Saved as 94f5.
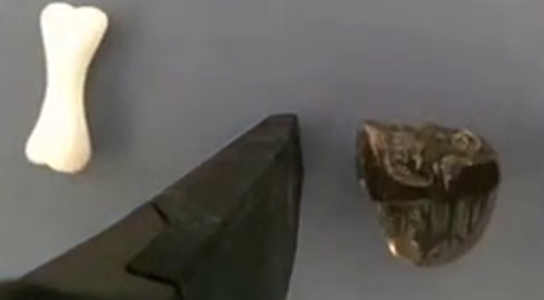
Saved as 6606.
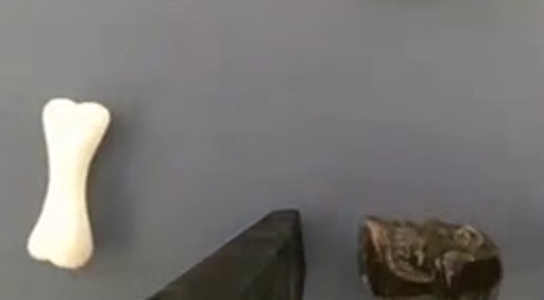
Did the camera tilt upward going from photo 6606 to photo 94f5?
no
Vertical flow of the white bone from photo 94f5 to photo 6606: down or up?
down
